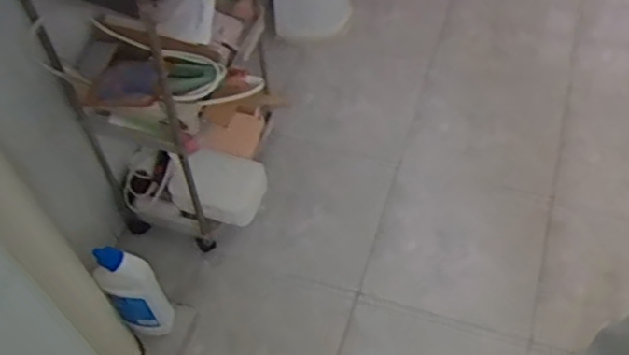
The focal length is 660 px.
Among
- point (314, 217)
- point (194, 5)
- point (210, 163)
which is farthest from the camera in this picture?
point (314, 217)

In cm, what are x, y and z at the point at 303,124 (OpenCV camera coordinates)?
(-2.1, -10.2, 128.5)

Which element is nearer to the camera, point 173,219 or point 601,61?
point 173,219

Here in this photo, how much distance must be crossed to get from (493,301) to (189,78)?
0.61 m

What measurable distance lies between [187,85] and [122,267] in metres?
0.27

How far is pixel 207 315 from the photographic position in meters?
1.09

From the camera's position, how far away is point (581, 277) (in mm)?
1107

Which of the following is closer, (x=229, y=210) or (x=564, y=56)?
(x=229, y=210)

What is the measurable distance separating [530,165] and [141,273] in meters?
0.72

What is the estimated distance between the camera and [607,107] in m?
1.28

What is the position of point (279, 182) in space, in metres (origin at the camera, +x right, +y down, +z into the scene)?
(-0.065, 0.009, 1.229)

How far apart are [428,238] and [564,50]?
0.52 metres

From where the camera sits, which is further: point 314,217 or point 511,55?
point 511,55

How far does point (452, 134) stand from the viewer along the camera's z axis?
1270mm

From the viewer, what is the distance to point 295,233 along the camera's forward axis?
46.64 inches

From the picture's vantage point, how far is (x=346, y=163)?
1.25m

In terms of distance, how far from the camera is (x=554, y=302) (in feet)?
3.58

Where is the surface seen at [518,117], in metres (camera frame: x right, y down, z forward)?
(0.389, -0.115, 1.266)

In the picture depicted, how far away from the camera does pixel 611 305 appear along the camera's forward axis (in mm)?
1075

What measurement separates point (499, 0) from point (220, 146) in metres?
0.72

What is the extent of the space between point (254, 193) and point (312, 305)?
21.6cm

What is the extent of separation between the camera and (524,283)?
1110 mm

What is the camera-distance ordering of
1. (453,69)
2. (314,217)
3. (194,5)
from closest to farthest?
(194,5)
(314,217)
(453,69)
